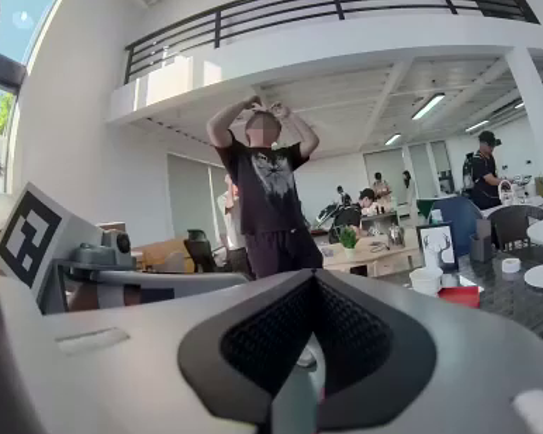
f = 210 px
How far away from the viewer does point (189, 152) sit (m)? 4.227 m
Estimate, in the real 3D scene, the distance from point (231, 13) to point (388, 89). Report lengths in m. 2.487 m
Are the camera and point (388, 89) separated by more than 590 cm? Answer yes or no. no
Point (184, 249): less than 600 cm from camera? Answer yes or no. yes
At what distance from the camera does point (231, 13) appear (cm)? 200.3 cm
